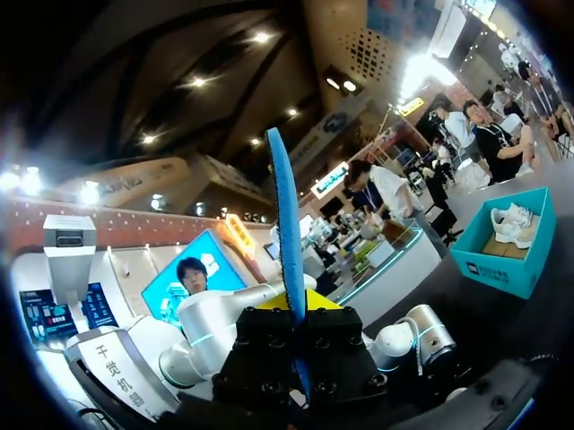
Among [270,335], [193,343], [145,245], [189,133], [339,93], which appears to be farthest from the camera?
[339,93]

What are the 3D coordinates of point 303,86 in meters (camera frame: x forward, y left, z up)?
(4.919, -0.118, 4.271)

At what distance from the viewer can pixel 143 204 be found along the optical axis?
264.5cm

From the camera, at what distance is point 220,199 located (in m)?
4.78

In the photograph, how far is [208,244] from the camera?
53.66 inches

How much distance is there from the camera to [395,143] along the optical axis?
18.241 feet

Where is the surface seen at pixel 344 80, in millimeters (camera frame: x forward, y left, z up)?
(5046, -1546, 4827)

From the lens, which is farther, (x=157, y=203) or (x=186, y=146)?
(x=186, y=146)

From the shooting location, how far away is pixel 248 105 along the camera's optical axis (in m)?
4.26

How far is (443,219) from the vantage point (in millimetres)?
1802

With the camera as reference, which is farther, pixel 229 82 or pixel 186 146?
pixel 186 146

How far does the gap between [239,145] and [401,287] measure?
18.106ft

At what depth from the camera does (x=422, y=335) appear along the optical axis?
32.8 centimetres

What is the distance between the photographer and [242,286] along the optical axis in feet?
4.27

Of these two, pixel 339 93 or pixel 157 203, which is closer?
pixel 157 203

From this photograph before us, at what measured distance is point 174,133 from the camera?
322.8cm

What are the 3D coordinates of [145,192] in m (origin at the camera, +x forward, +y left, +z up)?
(2.726, 2.984, 0.546)

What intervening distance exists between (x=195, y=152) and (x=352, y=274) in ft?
15.32

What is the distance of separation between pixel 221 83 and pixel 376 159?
541.4 cm

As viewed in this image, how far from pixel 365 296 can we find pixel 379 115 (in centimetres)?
624.8

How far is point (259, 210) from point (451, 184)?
6056 millimetres

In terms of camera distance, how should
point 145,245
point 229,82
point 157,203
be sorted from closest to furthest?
point 145,245
point 157,203
point 229,82

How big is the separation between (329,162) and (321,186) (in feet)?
3.06
